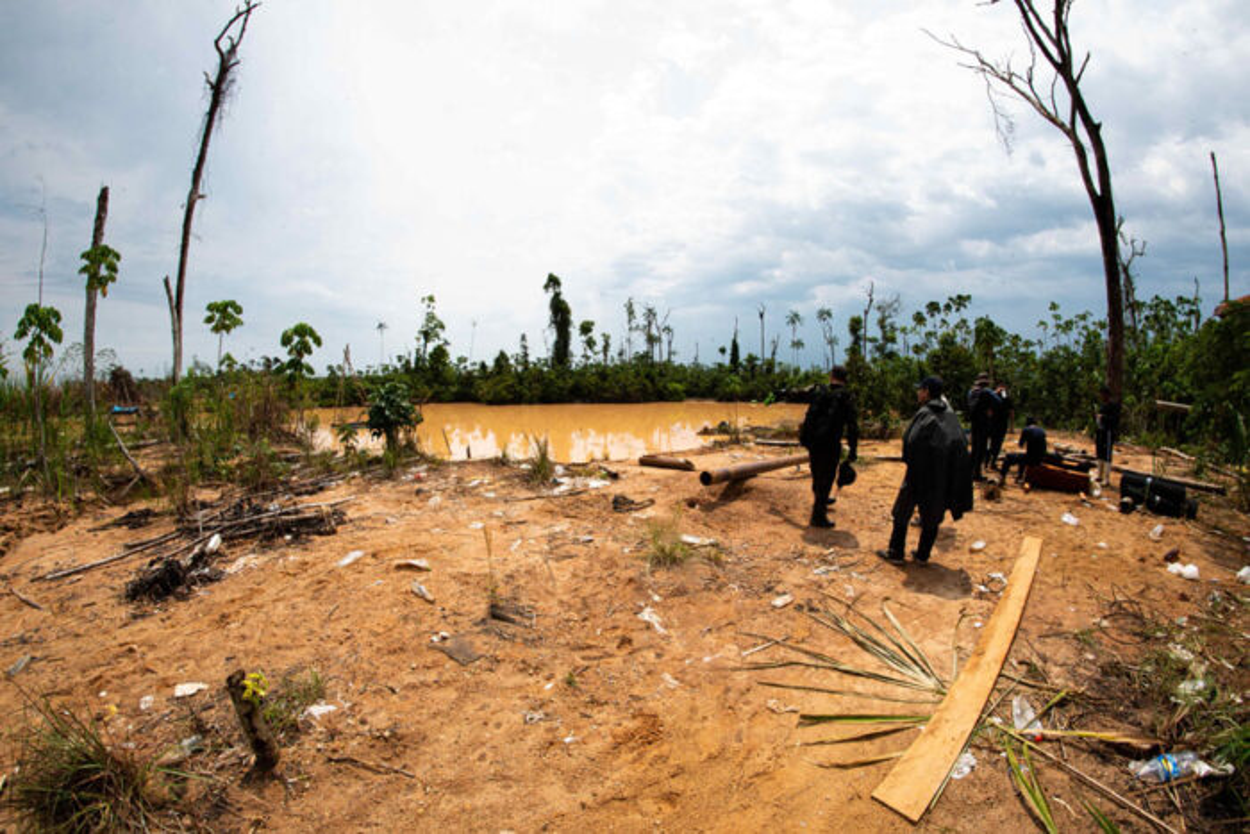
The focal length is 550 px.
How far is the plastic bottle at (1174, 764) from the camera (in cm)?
238.1
